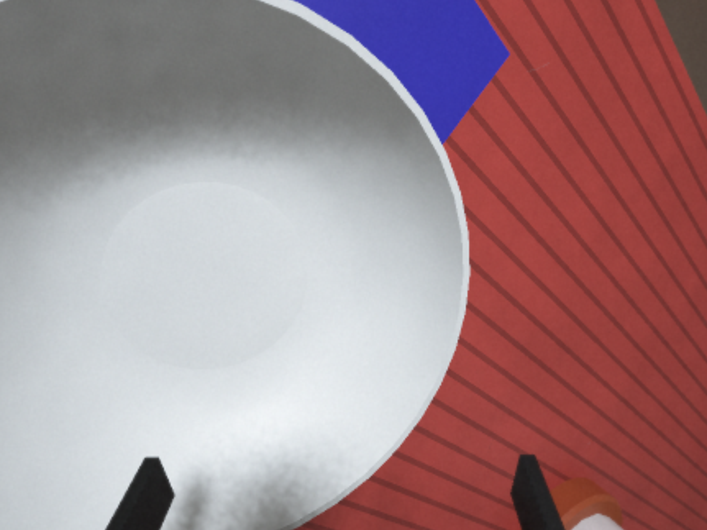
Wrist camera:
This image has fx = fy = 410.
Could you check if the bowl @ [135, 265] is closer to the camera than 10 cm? No.
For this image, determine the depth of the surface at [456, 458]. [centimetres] 24.5
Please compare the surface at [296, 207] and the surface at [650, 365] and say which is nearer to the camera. surface at [296, 207]
